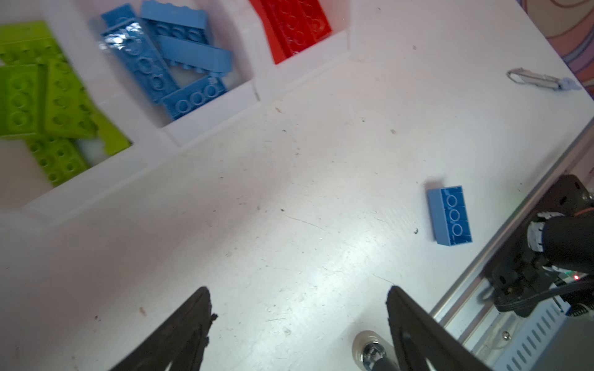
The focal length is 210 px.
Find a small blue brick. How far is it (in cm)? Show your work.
Location: (446, 198)
Edge pixels: (444, 188), (454, 244)
Span in the image = sqrt((454 - 444)^2 + (244 - 188)^2) = 57 px
Actual span ≈ 6.5 cm
Distance from the camera = focal length * actual span / span in the image = 210 * 6.5 / 57 = 23.9 cm
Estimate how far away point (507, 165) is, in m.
0.293
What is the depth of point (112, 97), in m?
0.156
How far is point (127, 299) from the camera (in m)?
0.208
